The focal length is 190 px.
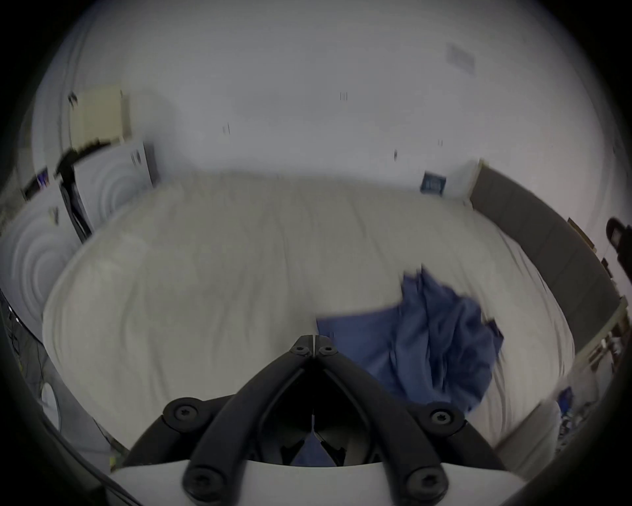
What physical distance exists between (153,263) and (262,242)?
0.985 ft

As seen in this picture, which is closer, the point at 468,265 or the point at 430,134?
the point at 468,265

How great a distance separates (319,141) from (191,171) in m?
0.867

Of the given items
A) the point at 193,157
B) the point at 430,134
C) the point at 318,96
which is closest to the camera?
the point at 318,96

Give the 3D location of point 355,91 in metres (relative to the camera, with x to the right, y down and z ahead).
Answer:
(0.205, -0.844, 0.717)

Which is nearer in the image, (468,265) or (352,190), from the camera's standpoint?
(468,265)

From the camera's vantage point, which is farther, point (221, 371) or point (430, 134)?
point (430, 134)

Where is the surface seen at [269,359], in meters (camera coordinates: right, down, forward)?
(-0.071, 0.160, 0.250)

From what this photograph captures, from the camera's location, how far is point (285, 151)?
947 millimetres

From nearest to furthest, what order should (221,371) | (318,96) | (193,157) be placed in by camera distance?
(221,371)
(318,96)
(193,157)

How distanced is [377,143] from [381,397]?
1120 millimetres

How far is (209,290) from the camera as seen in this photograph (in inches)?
13.00

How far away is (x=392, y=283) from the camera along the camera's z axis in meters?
0.392

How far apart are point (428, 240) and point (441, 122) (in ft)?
2.769

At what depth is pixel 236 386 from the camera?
0.686 feet

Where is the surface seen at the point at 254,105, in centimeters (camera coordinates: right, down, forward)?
(-33.5, -80.4, 77.2)

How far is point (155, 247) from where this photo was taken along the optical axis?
40.0cm

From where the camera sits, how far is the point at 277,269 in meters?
0.391

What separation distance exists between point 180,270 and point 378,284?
44.5 cm

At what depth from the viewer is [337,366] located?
0.074 m

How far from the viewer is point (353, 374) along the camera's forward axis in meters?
0.068

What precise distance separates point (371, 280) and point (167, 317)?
423 millimetres

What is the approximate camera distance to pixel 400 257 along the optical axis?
1.515ft
